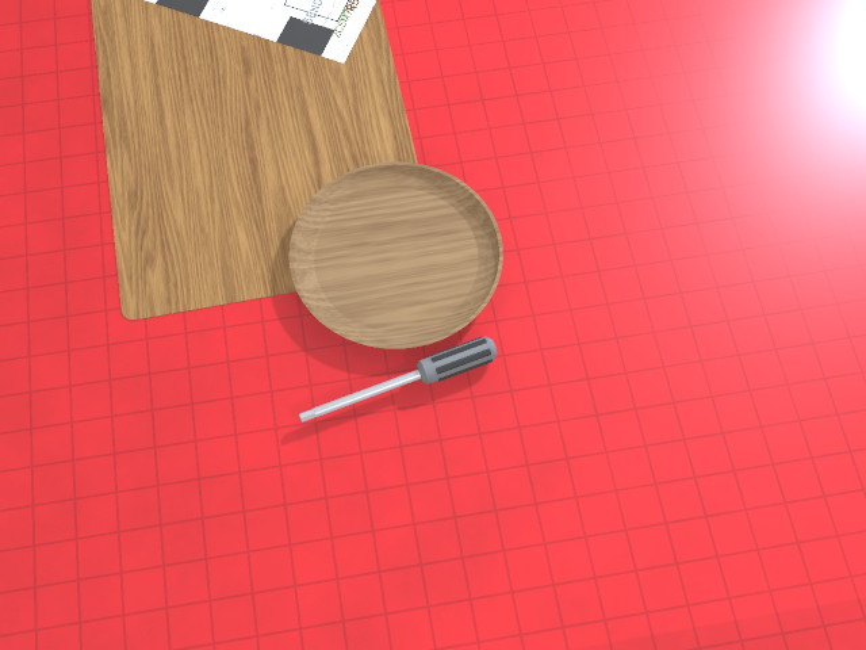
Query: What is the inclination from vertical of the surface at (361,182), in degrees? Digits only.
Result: 62
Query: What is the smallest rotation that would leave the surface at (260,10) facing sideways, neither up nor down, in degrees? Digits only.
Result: 90
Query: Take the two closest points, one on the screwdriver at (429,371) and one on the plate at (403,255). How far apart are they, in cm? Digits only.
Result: 0.7
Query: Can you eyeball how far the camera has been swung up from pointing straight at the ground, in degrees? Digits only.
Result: 26
